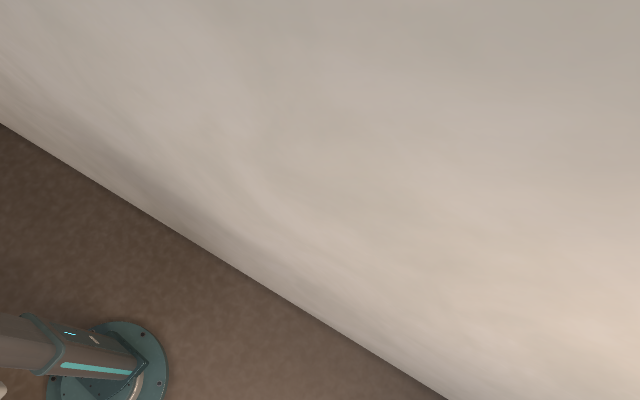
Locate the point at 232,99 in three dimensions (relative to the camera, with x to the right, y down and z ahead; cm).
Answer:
(-14.4, -16.6, 69.6)

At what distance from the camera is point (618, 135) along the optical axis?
365 millimetres

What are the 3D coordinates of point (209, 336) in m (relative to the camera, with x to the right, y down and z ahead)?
(-0.545, 0.674, 2.084)

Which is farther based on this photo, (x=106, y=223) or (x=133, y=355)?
(x=106, y=223)

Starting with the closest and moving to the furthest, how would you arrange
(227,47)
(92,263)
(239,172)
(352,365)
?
(227,47) → (239,172) → (352,365) → (92,263)

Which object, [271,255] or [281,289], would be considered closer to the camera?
[271,255]

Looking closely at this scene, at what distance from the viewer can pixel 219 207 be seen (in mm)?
1342

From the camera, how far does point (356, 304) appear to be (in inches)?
55.60

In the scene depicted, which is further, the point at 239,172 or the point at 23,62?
the point at 23,62

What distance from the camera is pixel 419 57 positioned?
413 millimetres

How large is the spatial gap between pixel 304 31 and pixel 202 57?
0.23 metres

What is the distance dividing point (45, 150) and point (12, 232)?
0.52 metres

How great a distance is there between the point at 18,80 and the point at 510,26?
5.260 ft

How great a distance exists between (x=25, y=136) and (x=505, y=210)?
278.9cm

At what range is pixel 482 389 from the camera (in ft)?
4.69

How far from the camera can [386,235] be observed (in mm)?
809

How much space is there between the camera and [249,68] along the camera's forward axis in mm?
592

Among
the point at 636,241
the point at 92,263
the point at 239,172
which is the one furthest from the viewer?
the point at 92,263

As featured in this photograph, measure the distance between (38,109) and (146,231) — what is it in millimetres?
870

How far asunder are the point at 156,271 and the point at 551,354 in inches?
75.02

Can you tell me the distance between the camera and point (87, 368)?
4.952 feet

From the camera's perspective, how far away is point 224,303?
2152 millimetres

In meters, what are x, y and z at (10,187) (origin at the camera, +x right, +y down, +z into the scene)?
(-1.768, -0.071, 2.412)
